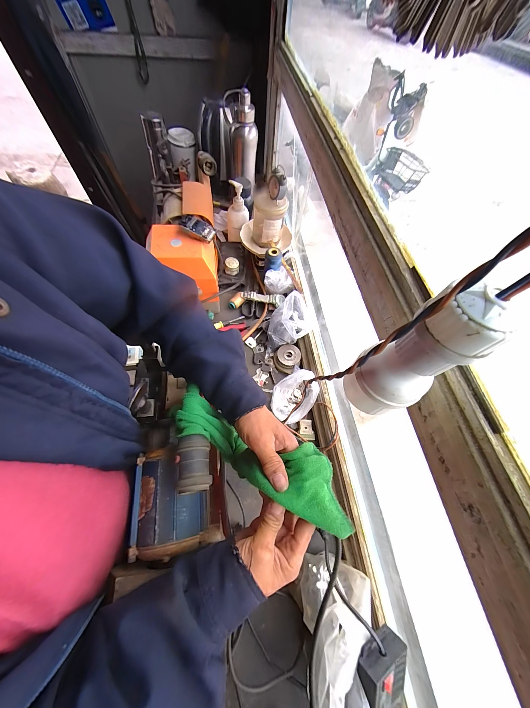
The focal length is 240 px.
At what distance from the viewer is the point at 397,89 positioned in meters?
1.322

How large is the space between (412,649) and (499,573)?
0.243 m

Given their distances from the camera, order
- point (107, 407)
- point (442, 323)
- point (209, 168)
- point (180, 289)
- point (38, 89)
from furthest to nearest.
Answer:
point (38, 89)
point (209, 168)
point (180, 289)
point (107, 407)
point (442, 323)

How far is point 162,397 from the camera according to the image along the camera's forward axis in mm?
435

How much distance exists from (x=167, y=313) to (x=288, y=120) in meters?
0.677

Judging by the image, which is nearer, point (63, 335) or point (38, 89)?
point (63, 335)

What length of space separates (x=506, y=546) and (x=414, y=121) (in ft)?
6.950

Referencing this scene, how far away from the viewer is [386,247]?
263 mm

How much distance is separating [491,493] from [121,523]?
1.240ft

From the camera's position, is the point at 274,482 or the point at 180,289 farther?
the point at 180,289

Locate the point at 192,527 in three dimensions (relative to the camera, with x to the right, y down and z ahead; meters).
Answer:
(-0.092, 0.219, 0.304)

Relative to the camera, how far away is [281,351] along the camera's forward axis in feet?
1.884

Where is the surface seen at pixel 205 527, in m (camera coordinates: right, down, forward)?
(-0.077, 0.227, 0.314)

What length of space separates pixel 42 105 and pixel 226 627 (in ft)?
4.119

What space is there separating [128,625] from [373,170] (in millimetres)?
2235

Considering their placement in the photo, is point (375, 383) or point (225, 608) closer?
point (375, 383)

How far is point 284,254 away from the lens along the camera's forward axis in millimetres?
623

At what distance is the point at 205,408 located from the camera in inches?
12.43

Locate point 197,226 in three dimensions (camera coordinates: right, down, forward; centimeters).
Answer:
(-14.2, -26.7, 50.6)

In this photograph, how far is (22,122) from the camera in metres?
0.723

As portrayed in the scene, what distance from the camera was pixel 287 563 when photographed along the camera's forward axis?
258 millimetres

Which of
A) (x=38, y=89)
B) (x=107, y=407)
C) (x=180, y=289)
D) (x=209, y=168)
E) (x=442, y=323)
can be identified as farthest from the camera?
(x=38, y=89)

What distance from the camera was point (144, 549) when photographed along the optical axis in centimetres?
28.5
